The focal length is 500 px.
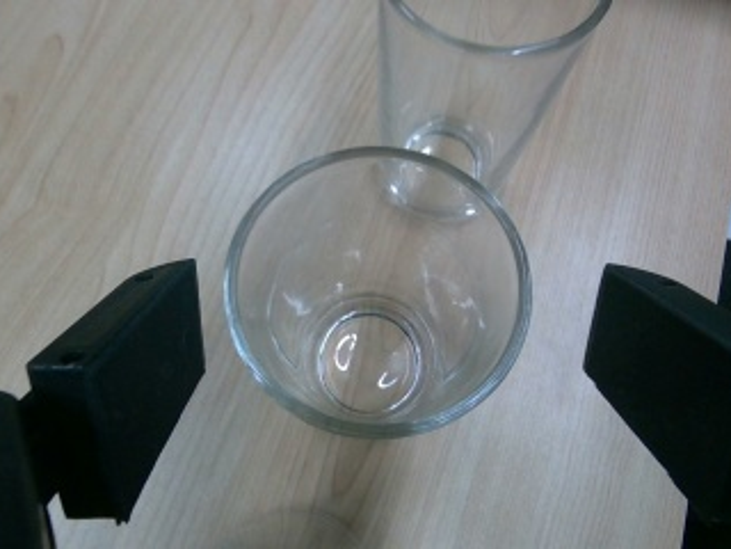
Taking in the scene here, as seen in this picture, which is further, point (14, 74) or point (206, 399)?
point (14, 74)

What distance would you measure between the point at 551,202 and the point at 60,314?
22.6 centimetres

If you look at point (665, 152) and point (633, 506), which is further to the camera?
point (665, 152)

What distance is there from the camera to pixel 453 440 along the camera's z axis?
7.77 inches

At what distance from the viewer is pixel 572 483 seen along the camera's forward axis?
193 millimetres

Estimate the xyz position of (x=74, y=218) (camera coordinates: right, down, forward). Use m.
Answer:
(-0.136, -0.026, 0.226)

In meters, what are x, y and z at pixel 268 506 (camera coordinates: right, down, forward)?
(-0.037, 0.089, 0.188)

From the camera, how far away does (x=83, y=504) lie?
7.1 centimetres

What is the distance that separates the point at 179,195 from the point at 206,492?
131 mm

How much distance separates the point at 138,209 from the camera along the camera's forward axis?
22.8 cm

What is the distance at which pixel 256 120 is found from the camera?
245 mm

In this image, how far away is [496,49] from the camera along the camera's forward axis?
0.400ft

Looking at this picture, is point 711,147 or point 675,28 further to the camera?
point 675,28

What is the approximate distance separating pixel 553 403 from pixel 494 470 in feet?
0.119

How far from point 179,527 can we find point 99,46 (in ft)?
0.790

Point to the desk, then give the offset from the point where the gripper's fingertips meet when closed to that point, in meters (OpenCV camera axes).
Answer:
(37, 147), offset (-0.168, -0.070, 0.125)

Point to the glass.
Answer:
[378,300]

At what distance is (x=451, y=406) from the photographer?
96 mm

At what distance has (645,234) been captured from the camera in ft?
0.747
